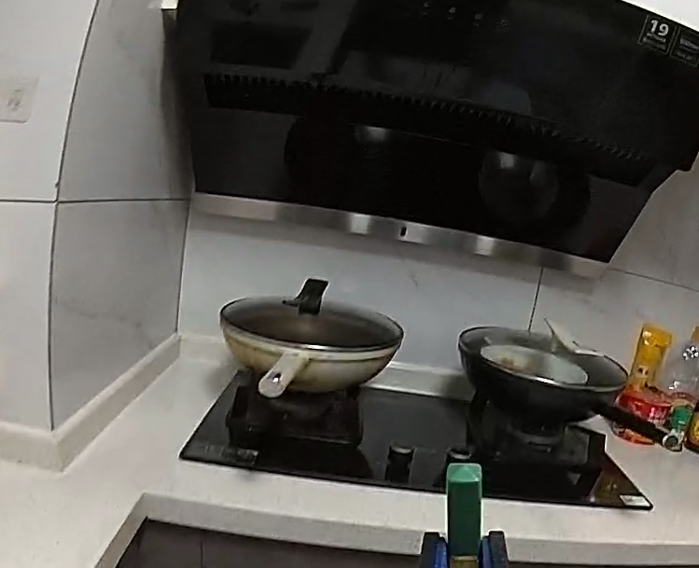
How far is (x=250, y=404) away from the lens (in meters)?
0.97

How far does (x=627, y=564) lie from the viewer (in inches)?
27.89

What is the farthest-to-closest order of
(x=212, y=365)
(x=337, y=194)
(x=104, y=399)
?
(x=212, y=365)
(x=337, y=194)
(x=104, y=399)

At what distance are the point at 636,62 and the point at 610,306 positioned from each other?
2.106ft

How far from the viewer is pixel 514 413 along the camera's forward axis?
961 mm

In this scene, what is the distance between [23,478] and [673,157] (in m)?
1.12

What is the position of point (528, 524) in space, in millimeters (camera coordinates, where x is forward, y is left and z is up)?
(729, -248, -337)

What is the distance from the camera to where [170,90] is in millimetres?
973

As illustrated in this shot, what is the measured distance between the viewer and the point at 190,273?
1272 mm

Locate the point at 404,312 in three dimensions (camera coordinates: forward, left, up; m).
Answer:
(1.266, -0.121, -0.064)

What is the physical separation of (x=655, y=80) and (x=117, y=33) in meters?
0.81

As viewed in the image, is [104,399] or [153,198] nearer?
[104,399]

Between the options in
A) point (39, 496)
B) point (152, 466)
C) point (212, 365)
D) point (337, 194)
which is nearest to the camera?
point (39, 496)

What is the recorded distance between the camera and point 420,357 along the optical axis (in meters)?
1.28

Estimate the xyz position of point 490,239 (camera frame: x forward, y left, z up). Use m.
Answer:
(1.168, -0.288, 0.097)

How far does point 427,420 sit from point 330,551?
420 millimetres

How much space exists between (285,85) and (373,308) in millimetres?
538

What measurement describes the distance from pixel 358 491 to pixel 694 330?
0.92 m

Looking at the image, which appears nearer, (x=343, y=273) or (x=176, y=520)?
(x=176, y=520)

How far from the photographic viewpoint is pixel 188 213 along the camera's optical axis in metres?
1.25

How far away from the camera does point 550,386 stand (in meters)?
0.88

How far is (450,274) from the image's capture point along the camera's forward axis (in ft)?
4.11

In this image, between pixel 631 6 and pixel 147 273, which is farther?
pixel 147 273
